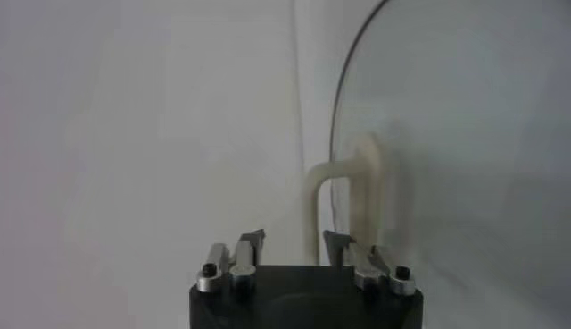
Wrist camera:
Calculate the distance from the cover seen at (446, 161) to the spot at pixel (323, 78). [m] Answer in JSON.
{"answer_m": 0.21}
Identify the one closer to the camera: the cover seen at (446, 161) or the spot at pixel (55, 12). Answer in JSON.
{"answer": "cover seen at (446, 161)"}
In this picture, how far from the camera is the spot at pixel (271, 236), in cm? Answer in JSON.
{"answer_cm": 50}
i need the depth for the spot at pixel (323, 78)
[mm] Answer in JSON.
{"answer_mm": 324}
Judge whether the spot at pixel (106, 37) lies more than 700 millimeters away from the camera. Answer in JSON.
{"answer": false}
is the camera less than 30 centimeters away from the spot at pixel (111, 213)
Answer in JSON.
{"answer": false}
